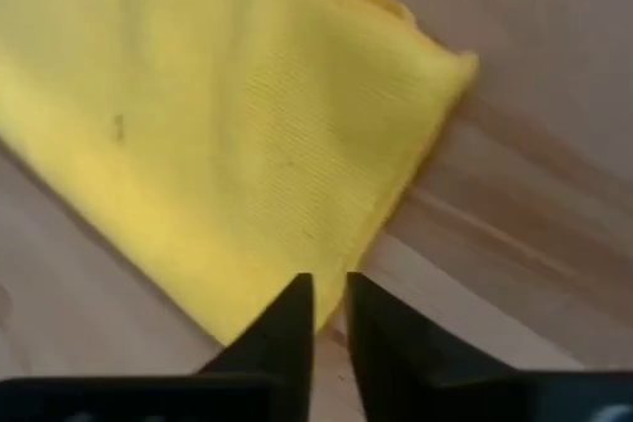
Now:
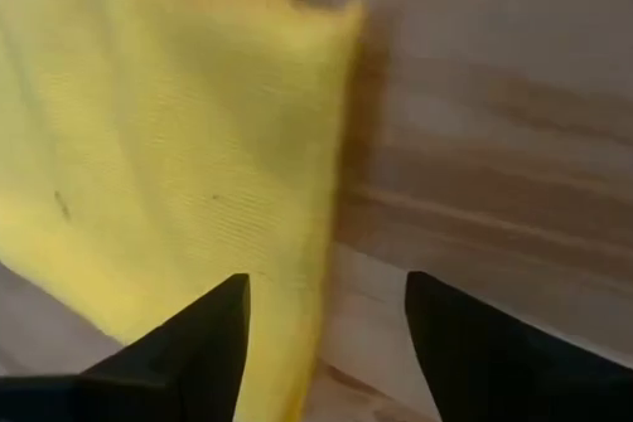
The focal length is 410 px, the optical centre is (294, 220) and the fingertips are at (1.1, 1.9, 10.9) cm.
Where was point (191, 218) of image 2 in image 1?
[254, 173]
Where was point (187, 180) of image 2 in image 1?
[267, 143]
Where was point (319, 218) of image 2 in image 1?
[383, 205]
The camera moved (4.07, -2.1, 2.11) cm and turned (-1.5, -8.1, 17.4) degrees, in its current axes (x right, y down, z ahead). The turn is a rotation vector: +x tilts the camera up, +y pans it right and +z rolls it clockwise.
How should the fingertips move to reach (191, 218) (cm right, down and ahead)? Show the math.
In image 1: (254, 173)
Lens distortion: small
With the camera's turn undone = (254, 173) rotated by (1.5, 8.1, -17.4) degrees = (297, 168)
Shift in x = 297 - 191 = 106 px
Pixels from centre = 297 - 294 = 3 px
Depth = (focal length * move right - pixels from centre * move ahead) / shift = (410 * 4.07 - 3 * 2.11) / 106 = (1668.7 - 6.33) / 106 = 1662.37 / 106 = 15.7 cm
Right of the camera = (x - centre x) * depth / focal length = (191 - 294) * 15.7 / 410 = -3.9 cm
Down from the camera = (y - centre y) * depth / focal length = (218 - 220) * 15.7 / 410 = -0.1 cm
Offset = (right, down, depth) - fingertips = (-3.9, -0.1, 15.7) - (1.1, 1.9, 10.9) = (-5.0, -2.0, 4.8) cm
If I closed now, would that point be between the fingertips? no
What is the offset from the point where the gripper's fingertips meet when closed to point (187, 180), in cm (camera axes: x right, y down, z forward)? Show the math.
In image 1: (267, 143)
Lens distortion: small
With the camera's turn undone = (267, 143) rotated by (1.5, 8.1, -17.4) degrees = (301, 135)
Shift in x = 301 - 187 = 114 px
Pixels from centre = 301 - 294 = 7 px
Depth = (focal length * move right - pixels from centre * move ahead) / shift = (410 * 4.07 - 7 * 2.11) / 114 = (1668.7 - 14.77) / 114 = 1653.93 / 114 = 14.5 cm
Right of the camera = (x - centre x) * depth / focal length = (187 - 294) * 14.5 / 410 = -3.8 cm
Down from the camera = (y - centre y) * depth / focal length = (180 - 220) * 14.5 / 410 = -1.4 cm
Offset = (right, down, depth) - fingertips = (-3.8, -1.4, 14.5) - (1.1, 1.9, 10.9) = (-4.9, -3.3, 3.6) cm
If I closed now, would that point be between the fingertips? no
